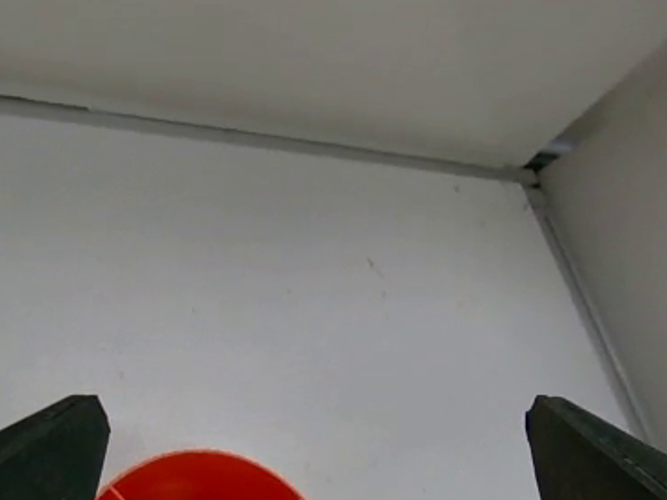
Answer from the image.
Can you tell how far the surface at (x=280, y=84) is from the camera?
(A) 37.6 in (B) 24.3 in

B

From where this photo was taken, how far away is the surface at (x=602, y=149)?
(A) 21.6 in (B) 33.0 in

B

Guess how far the surface at (x=399, y=176) is from the lens.
(A) 135.7 in (B) 28.6 in (C) 62.3 in (D) 13.1 in

B

How far is the surface at (x=17, y=270) from where the picture was taken?
(A) 77.7 in (B) 8.9 in (C) 18.3 in (D) 37.7 in

C

am i right that the surface at (x=301, y=76) is further from camera than the surface at (x=87, y=480)
(A) No (B) Yes

B

